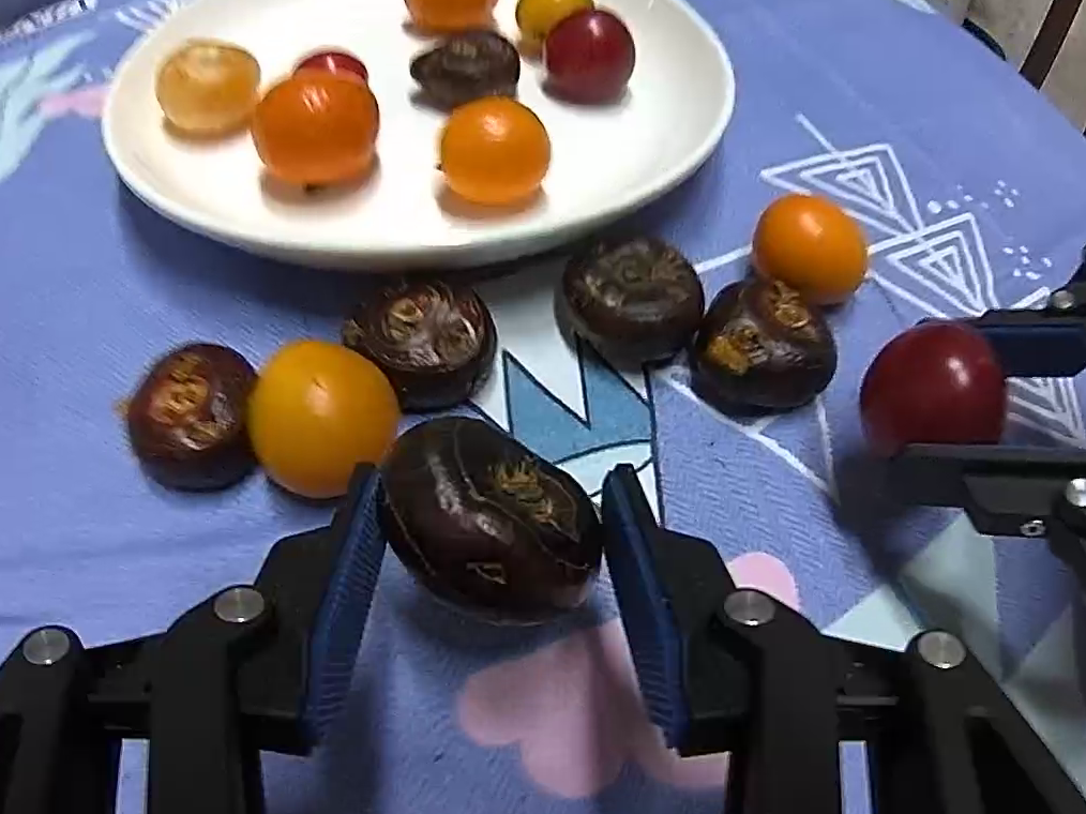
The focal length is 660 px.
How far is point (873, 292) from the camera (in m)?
0.209
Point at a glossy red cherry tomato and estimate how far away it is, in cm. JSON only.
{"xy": [932, 386], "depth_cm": 12.4}
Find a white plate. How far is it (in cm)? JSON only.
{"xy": [635, 149], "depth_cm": 24.4}
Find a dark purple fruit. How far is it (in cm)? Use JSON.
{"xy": [426, 333], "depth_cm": 17.1}
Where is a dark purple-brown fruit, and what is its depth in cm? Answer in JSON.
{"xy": [492, 526], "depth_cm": 10.2}
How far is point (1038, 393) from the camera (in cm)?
17.9
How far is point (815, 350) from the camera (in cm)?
16.9
